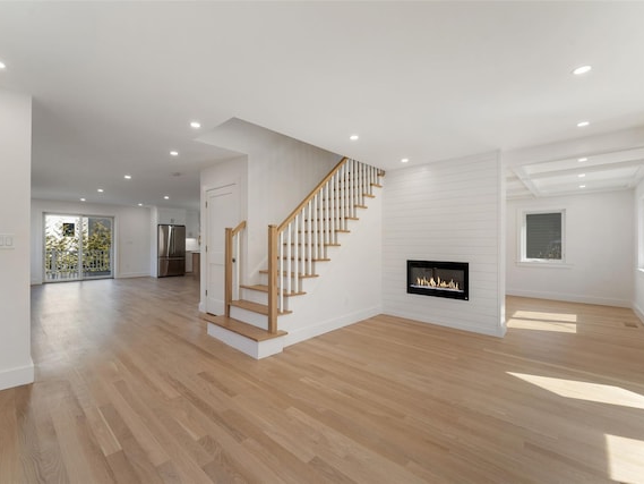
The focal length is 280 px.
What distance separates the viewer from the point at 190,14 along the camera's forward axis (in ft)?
5.38

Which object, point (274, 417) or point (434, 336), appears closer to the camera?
point (274, 417)

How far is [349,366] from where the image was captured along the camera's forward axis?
3.01 metres

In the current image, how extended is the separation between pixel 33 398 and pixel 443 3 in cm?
411

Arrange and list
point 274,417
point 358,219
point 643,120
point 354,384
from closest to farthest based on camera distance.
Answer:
point 274,417 → point 354,384 → point 643,120 → point 358,219

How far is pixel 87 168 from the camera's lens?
5.10 meters

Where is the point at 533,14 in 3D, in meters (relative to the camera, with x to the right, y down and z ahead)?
(1.22, -1.32, 1.67)

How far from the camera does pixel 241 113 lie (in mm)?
2947

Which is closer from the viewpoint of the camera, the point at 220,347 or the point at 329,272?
the point at 220,347

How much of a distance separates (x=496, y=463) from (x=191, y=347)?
319 cm

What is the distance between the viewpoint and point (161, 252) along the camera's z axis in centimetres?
1015

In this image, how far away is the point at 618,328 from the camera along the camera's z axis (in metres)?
4.58

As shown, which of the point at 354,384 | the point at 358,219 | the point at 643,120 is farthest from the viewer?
the point at 358,219

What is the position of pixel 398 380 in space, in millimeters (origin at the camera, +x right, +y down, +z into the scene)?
(735, 1326, 2735)

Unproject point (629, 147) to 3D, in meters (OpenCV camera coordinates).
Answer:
(3.54, -1.08, 3.37)

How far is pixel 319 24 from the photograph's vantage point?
1.73 metres

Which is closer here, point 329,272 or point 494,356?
point 494,356

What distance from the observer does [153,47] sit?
6.29ft

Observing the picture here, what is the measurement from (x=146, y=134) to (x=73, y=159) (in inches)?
86.4

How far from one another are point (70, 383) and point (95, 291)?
5.93 metres

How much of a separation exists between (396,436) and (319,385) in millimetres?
850

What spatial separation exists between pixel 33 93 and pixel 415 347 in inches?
191

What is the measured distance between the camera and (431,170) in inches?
190
